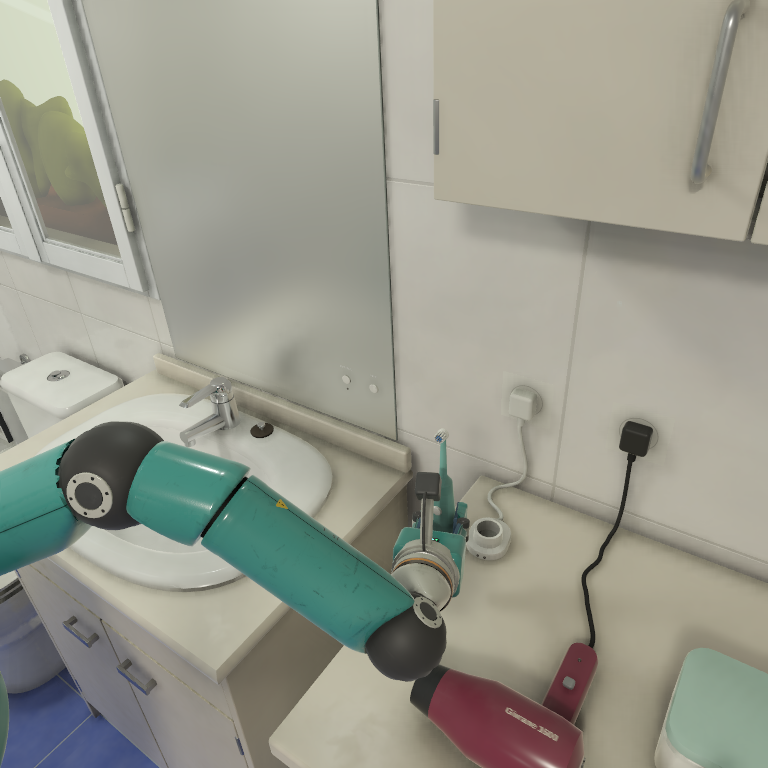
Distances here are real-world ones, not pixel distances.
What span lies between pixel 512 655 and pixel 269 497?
0.41 m

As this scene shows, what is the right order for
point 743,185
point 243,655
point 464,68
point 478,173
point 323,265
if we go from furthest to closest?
point 323,265
point 243,655
point 478,173
point 464,68
point 743,185

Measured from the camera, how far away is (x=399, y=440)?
3.625ft

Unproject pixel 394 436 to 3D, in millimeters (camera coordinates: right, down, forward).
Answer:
(19, 94, 1101)

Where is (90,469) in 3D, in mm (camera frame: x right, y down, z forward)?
(-235, 68, 491)

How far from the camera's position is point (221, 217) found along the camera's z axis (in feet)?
3.57

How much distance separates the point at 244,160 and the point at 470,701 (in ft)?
2.75

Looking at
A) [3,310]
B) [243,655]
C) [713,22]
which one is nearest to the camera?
[713,22]

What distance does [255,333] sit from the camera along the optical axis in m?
1.19

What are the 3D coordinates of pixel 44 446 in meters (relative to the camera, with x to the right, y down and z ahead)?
(-0.681, 0.125, 1.230)

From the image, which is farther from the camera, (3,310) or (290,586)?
(3,310)

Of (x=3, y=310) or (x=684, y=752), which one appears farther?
(x=3, y=310)

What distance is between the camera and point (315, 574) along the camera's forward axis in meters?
0.50

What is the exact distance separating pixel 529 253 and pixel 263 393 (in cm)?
67.1

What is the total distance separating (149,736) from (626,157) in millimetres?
1417

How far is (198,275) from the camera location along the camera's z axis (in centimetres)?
120.8

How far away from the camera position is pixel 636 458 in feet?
2.77

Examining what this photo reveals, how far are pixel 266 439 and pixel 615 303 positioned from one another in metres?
0.70

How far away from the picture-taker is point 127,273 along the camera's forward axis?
4.304 feet

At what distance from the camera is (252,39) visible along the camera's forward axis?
34.40 inches

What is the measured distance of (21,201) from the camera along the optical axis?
1.43m

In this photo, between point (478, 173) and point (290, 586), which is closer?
point (290, 586)

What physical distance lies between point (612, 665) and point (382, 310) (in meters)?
0.58
